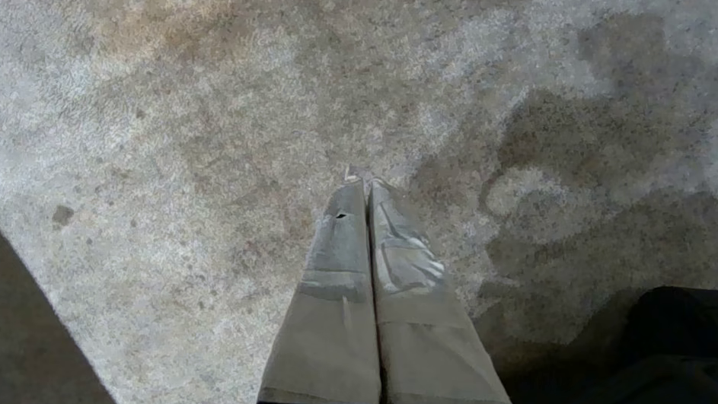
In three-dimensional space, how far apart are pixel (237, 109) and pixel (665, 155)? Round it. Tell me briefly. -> They're about 41 centimeters apart.
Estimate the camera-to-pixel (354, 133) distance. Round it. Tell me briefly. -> Roughly 47 centimeters from the viewpoint.
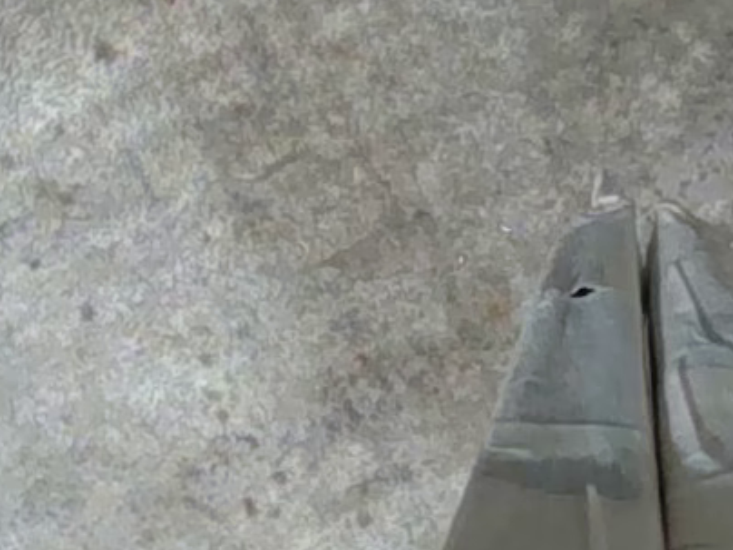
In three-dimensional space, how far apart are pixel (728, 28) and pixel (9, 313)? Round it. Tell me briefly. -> They're about 33 centimeters apart.
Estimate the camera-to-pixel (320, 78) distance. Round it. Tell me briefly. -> Roughly 48 centimeters from the viewpoint.
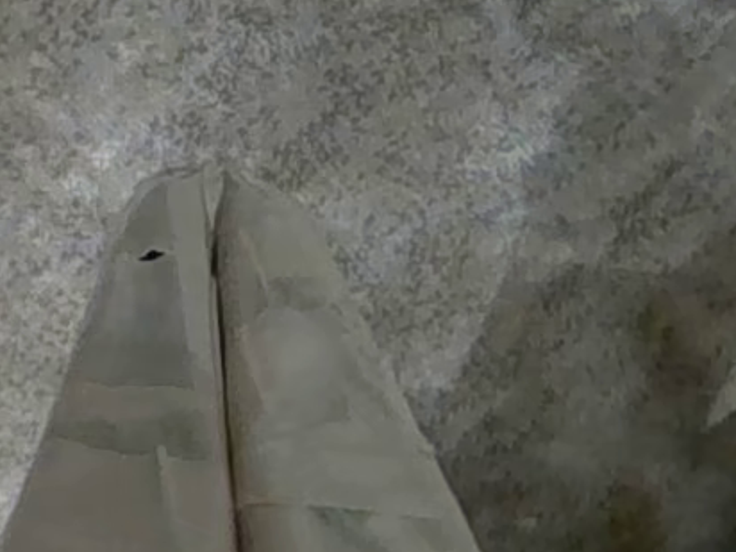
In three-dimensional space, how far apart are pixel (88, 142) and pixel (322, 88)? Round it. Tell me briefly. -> They're about 10 centimeters apart.
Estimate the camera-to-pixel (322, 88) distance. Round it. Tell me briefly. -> Roughly 48 centimeters from the viewpoint.
